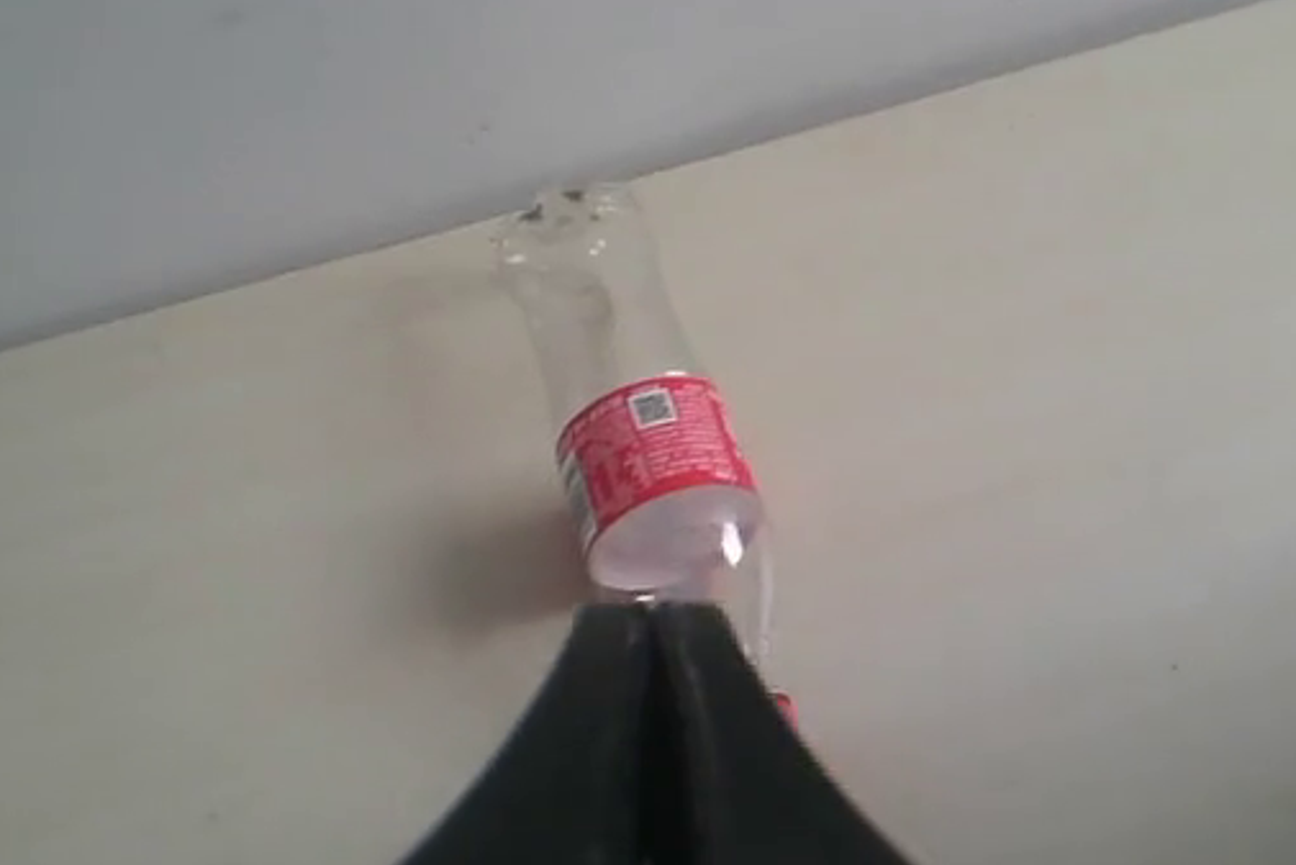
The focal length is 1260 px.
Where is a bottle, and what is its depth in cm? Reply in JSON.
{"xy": [658, 476], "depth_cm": 40.2}
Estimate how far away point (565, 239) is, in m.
0.531
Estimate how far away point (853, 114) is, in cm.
60.1
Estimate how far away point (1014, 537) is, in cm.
44.9
